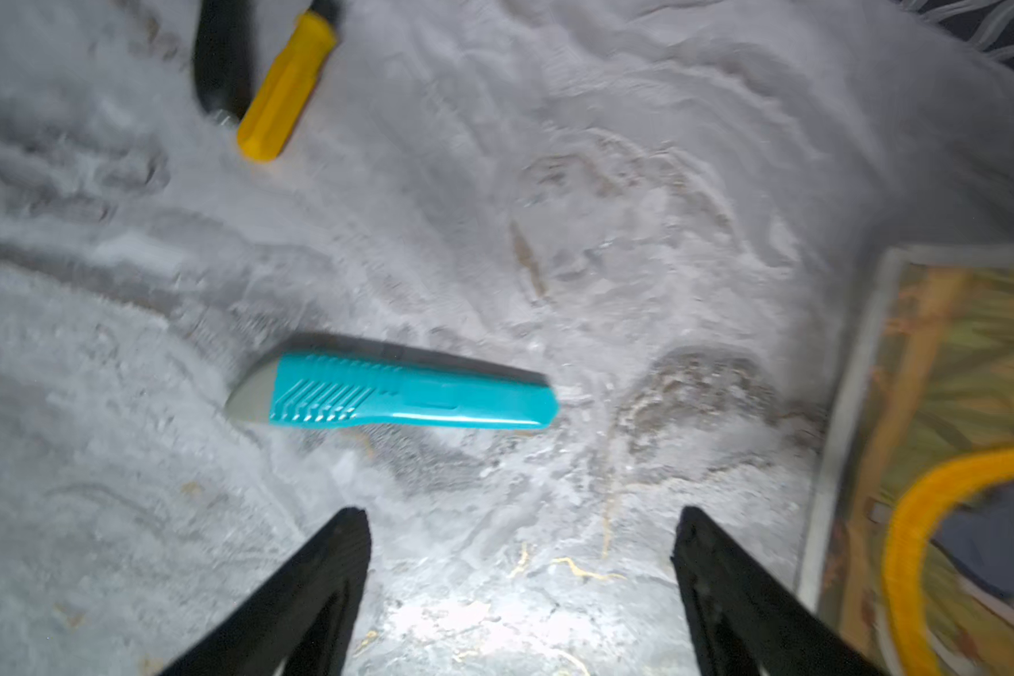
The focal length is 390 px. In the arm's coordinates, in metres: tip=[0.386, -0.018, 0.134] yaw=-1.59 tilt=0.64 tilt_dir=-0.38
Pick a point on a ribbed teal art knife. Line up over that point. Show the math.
Ribbed teal art knife: pixel (397, 391)
Where the gripper would land: (470, 444)
Offset right in the picture ≈ -0.037 m
Offset up in the picture ≈ 0.027 m
Picture right, in the arm's axes = (cos(yaw), sin(yaw)) = (cos(-1.59), sin(-1.59)) = (-0.019, -1.000)
Picture up, in the arm's axes = (-sin(yaw), cos(yaw)) = (1.000, -0.019)
Move = offset right × picture right + offset up × picture up = -0.037 × (-0.019, -1.000) + 0.027 × (1.000, -0.019) = (0.028, 0.036) m
New position = tip + move = (0.386, -0.018) + (0.028, 0.036) = (0.414, 0.018) m
Distance to move = √(0.028² + 0.036²) = 0.046 m
Lined up to begin with (within 0.02 m)? 0.046 ≥ 0.02, so no
